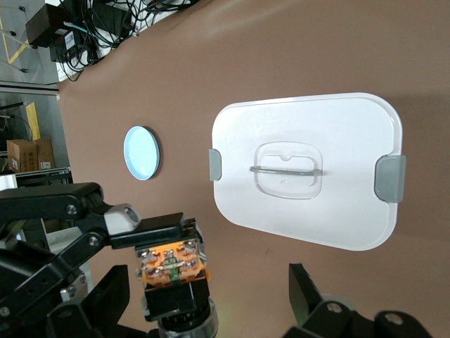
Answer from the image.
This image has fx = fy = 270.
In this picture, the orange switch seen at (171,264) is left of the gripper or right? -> left
